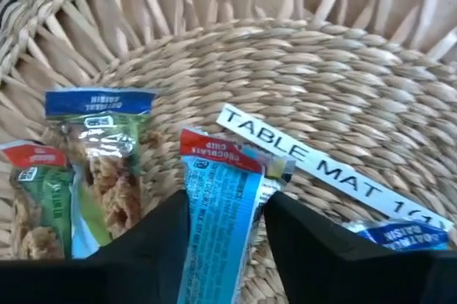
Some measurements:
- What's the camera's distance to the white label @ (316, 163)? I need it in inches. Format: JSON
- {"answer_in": 4.3}
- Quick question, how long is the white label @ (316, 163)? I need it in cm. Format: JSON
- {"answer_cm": 8.6}
